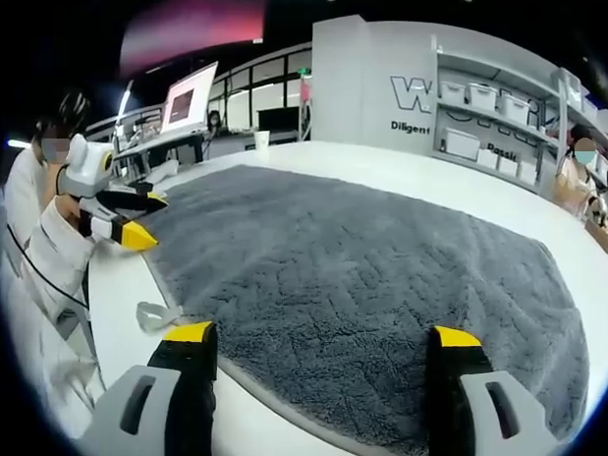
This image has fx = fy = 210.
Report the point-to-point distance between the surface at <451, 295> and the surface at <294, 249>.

141 millimetres

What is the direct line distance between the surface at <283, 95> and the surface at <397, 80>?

2354 millimetres

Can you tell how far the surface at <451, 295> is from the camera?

124 millimetres

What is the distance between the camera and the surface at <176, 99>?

603 millimetres

